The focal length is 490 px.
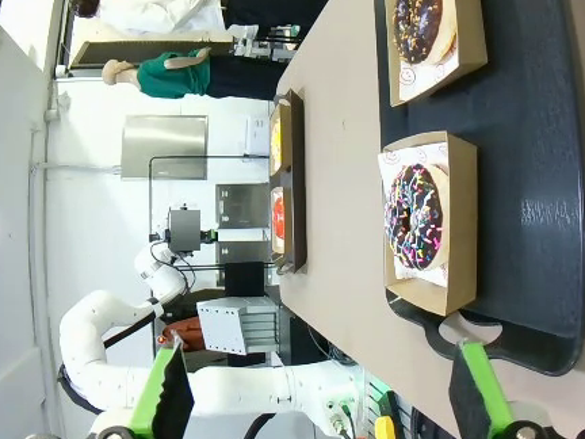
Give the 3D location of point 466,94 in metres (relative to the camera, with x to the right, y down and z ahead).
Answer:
(0.146, -0.106, 0.386)

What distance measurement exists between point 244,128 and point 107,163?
4.391 ft

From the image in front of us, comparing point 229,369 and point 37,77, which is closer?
point 229,369

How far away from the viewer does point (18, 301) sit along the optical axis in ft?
11.165

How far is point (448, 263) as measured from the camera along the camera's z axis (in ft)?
1.193

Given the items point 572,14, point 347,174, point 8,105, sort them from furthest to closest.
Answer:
point 8,105, point 347,174, point 572,14

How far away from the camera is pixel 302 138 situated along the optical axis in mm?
1005

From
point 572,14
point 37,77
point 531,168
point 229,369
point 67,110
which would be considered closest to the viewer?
point 572,14

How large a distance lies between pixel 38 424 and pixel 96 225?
6.054 feet

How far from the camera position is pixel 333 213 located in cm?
79.7

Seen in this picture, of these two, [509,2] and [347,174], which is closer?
[509,2]

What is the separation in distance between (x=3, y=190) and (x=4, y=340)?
43.47 inches

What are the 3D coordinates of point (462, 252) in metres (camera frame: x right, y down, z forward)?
(0.132, 0.026, 0.366)

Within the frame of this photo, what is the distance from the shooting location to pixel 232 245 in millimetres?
4439

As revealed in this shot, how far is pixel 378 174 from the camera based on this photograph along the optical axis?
1.976ft

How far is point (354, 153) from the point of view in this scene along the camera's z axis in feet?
2.268

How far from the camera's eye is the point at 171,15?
2292 mm

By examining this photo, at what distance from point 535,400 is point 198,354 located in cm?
358.6

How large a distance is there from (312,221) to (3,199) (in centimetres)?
317.6

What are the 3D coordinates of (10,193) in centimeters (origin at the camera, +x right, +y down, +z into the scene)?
(-217.8, -20.3, 335.9)

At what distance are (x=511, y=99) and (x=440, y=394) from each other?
28.4 centimetres

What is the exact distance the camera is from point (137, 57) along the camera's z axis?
4.433m

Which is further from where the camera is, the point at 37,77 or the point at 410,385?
the point at 37,77
